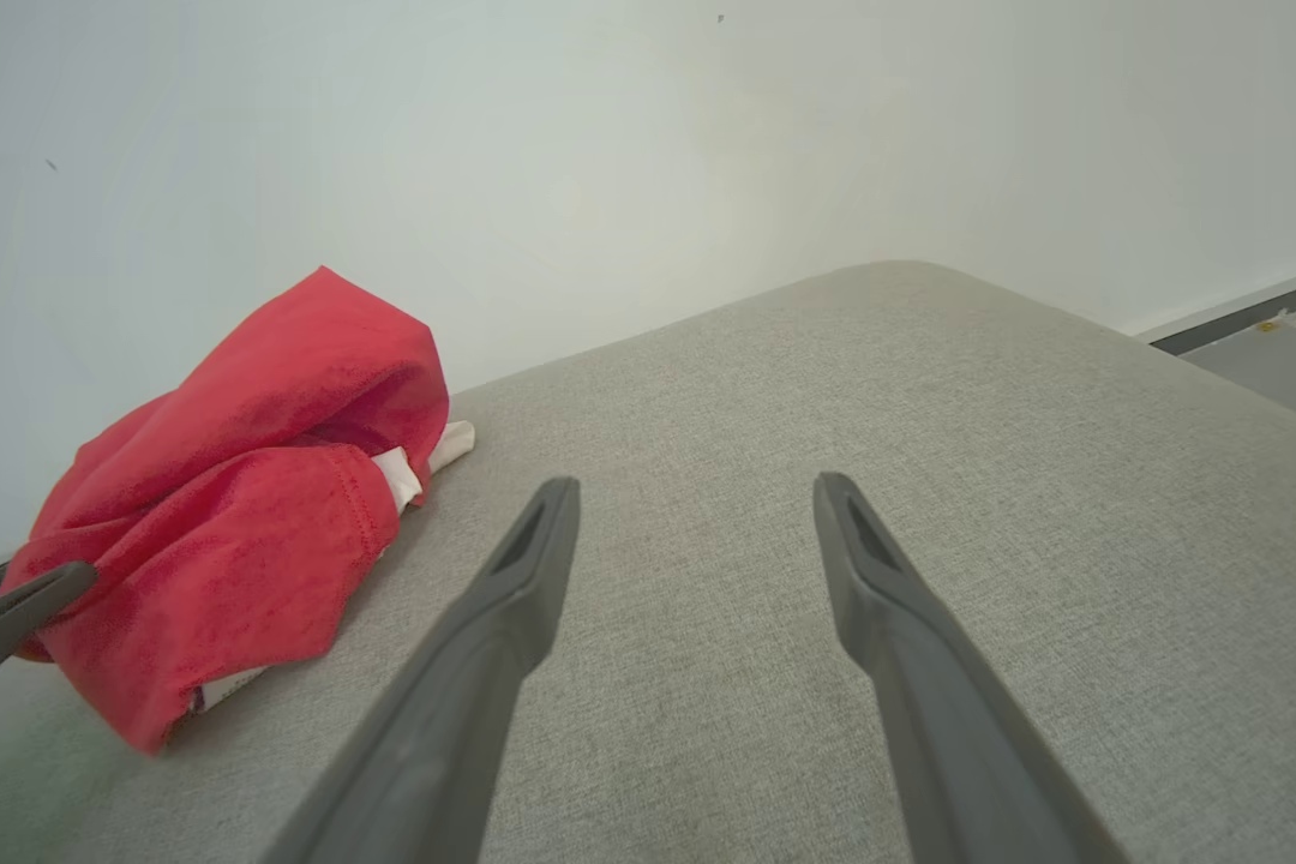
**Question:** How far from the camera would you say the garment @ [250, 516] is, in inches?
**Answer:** about 8.8 inches

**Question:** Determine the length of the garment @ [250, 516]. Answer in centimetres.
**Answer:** about 20.3 centimetres

